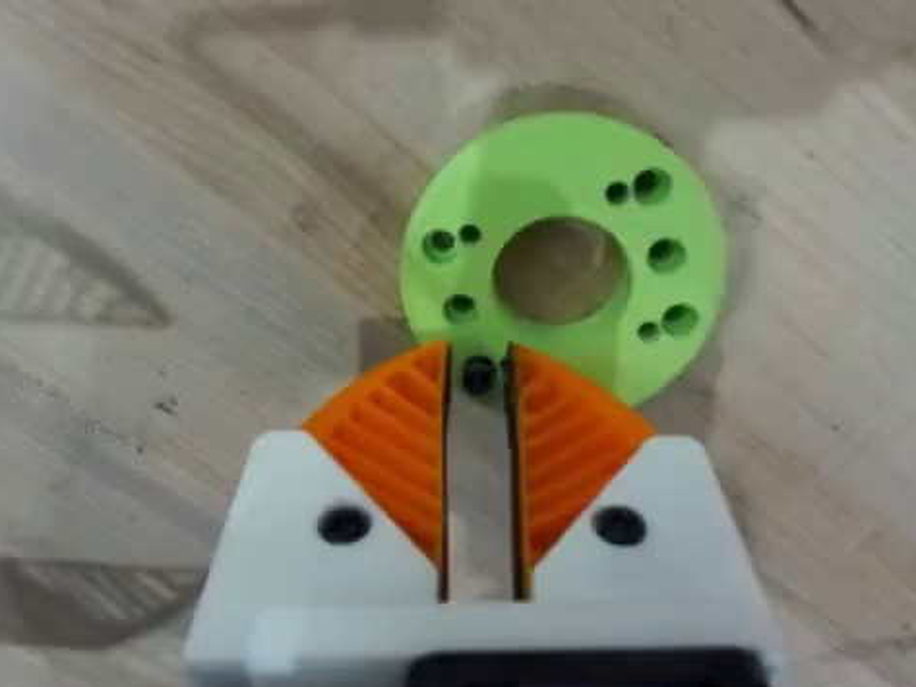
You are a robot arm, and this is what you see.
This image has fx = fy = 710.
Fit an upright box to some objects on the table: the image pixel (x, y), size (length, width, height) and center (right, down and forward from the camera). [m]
- green plastic ring: [609, 173]; [0.085, 0.062, 0.047]; [0.032, -0.025, 0.184] m

